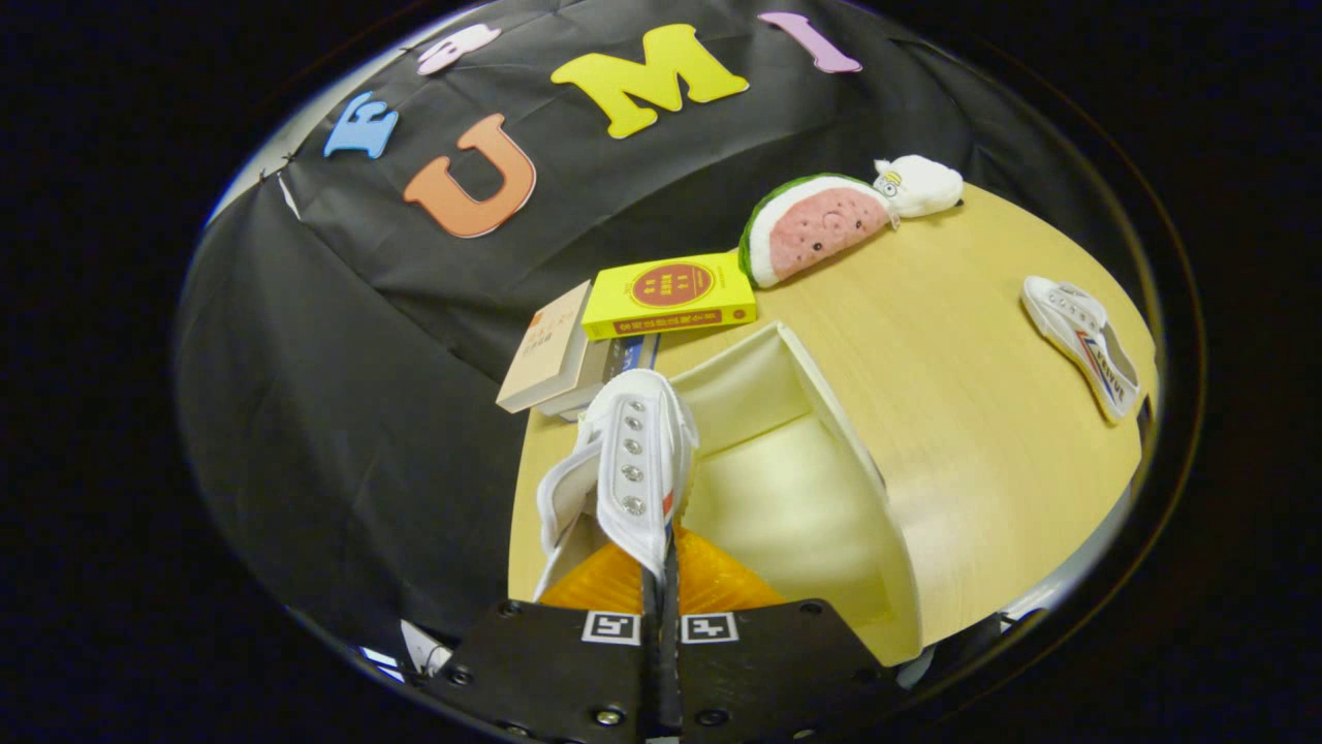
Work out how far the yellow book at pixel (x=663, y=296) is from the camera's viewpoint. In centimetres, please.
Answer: 49.9 cm
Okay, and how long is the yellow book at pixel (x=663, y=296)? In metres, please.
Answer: 0.260 m
